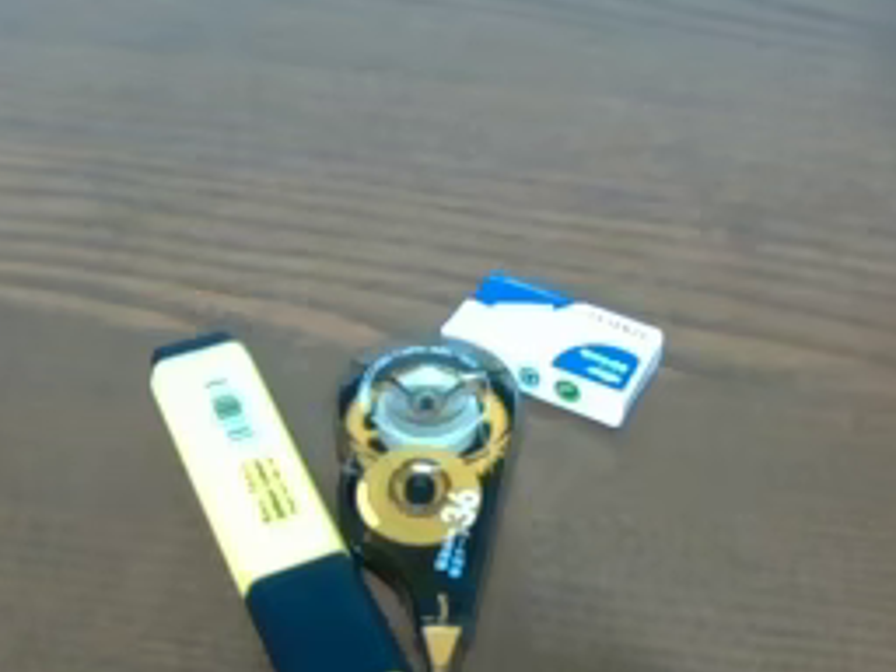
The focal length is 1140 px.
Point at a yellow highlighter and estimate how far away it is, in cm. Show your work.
Location: (341, 670)
Opposite edges: (226, 553), (323, 505)
Size in pixels = √((323 - 226)² + (553 - 505)²) = 108 px
Actual size ≈ 2.4 cm
Depth = focal length · actual size / size in pixels = 1140 · 2.4 / 108 = 25.3 cm
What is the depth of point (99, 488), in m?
0.276
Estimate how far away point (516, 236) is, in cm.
35.4
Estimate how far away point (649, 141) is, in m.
0.395
